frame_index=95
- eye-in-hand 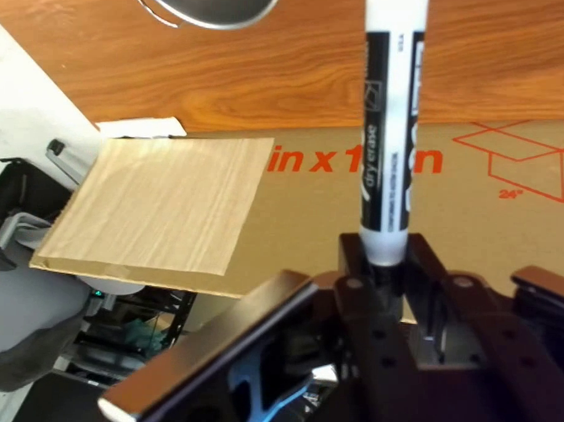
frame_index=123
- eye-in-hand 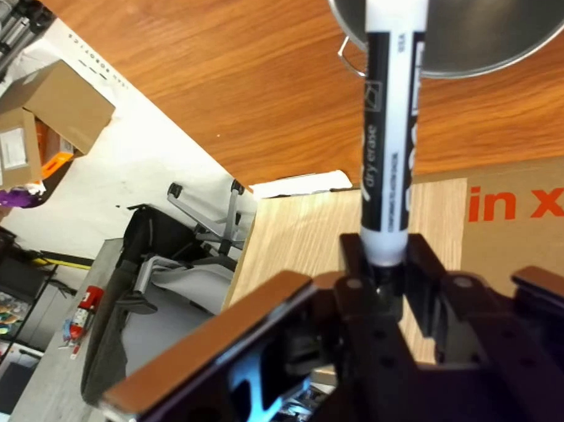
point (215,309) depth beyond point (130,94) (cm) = 35.5
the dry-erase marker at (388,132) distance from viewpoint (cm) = 13.5
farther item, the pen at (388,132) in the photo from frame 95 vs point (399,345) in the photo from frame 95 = pen at (388,132) in the photo from frame 95
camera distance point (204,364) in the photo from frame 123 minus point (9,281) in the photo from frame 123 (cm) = -394.3
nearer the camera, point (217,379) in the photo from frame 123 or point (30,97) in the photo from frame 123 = point (217,379) in the photo from frame 123
